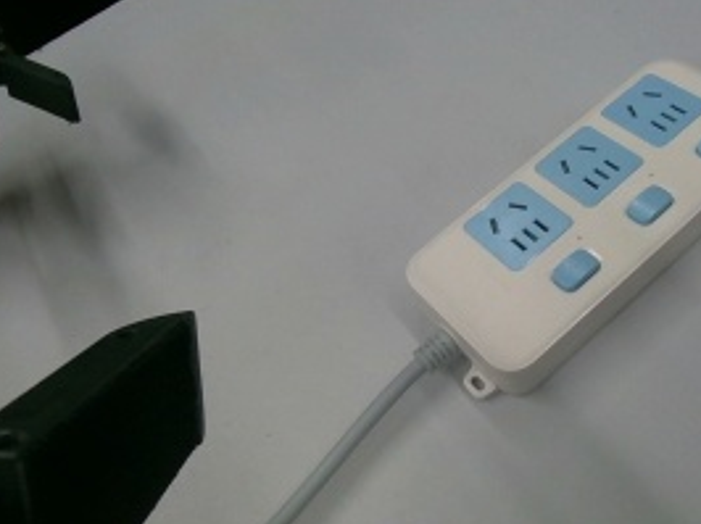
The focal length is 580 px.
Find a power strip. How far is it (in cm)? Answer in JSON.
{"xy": [599, 219], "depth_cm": 23.3}
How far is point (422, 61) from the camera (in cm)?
35.0
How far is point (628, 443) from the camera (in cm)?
21.5
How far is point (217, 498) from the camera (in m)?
0.24
